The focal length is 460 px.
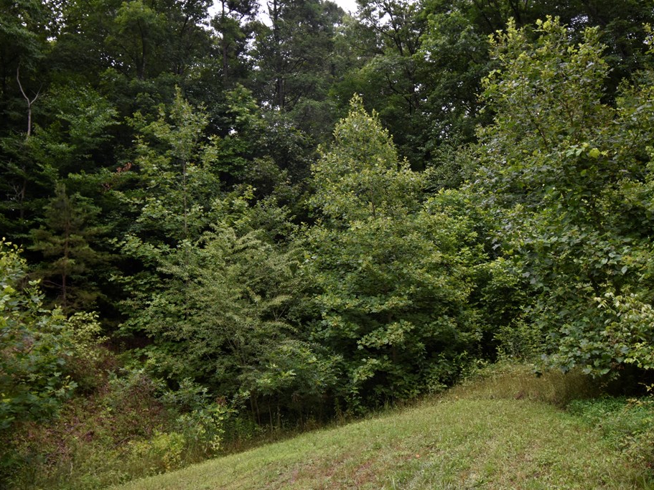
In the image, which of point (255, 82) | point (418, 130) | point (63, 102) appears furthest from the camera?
point (255, 82)

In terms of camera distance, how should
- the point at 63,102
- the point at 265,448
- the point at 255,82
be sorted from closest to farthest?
1. the point at 265,448
2. the point at 63,102
3. the point at 255,82

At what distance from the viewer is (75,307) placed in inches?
508

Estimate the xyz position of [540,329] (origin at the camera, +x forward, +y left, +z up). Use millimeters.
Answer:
(8250, -3897, -1542)

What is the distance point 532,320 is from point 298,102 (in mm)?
18925

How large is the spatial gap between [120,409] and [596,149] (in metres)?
10.5

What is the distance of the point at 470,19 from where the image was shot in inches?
885

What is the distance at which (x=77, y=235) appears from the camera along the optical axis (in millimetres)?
13416

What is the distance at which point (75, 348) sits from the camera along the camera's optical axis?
9.89 metres

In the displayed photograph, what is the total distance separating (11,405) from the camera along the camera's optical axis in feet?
22.5

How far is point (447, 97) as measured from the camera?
22.6 m

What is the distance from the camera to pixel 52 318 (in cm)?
765

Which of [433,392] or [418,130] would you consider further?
[418,130]

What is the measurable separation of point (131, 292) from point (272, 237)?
14.9ft

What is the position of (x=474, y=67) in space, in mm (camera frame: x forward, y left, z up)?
(20622, -6713, 8070)

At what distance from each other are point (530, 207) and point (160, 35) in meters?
20.4

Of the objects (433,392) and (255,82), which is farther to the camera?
(255,82)

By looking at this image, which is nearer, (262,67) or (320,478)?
(320,478)

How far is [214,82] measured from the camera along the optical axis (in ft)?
80.8

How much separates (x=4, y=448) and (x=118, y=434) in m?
2.35

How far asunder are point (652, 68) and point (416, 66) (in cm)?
1106

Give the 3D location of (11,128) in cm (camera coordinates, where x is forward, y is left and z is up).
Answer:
(1652, 1118, 412)

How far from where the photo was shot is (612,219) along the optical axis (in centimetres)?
691
